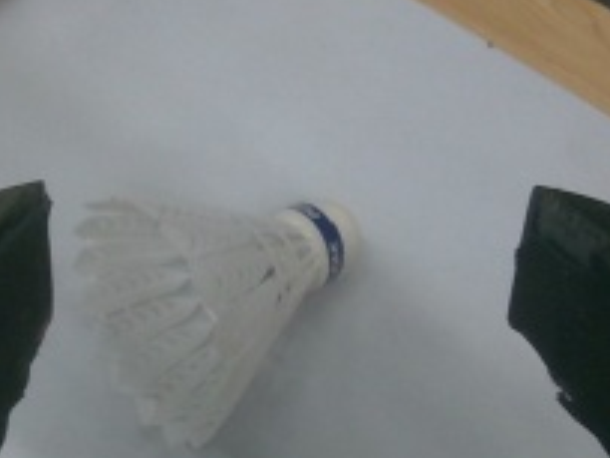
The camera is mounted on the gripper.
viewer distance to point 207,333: 188 mm
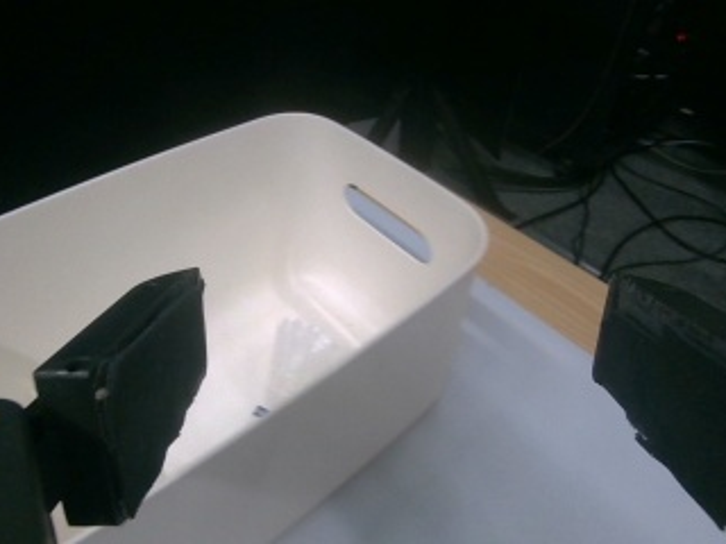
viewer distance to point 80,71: 986 mm
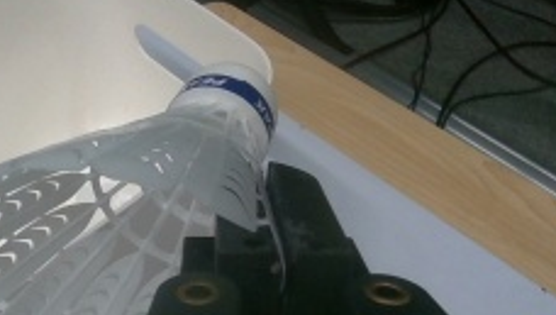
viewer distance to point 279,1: 1595 mm
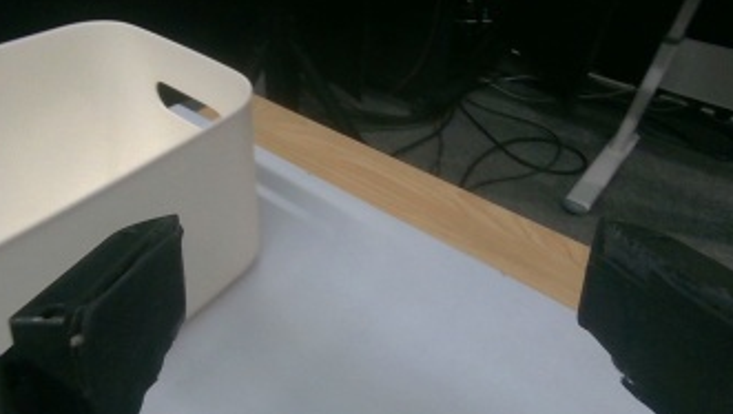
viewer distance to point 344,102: 1637 mm
